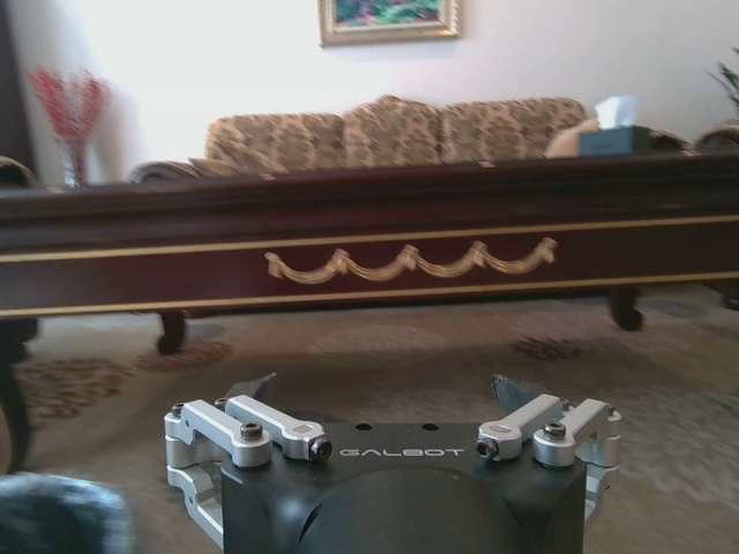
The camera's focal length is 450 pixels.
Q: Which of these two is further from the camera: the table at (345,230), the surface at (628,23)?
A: It would be the surface at (628,23).
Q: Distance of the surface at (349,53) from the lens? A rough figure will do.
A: Approximately 258 centimetres.
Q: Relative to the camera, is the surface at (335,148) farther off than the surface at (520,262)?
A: yes
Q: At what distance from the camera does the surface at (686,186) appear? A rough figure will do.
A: Maybe 68 centimetres.
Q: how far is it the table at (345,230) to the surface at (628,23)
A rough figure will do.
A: Best guess: 271 centimetres.
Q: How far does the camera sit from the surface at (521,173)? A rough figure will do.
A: Estimated at 66 centimetres.
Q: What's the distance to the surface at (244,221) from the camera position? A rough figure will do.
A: Maybe 70 centimetres.
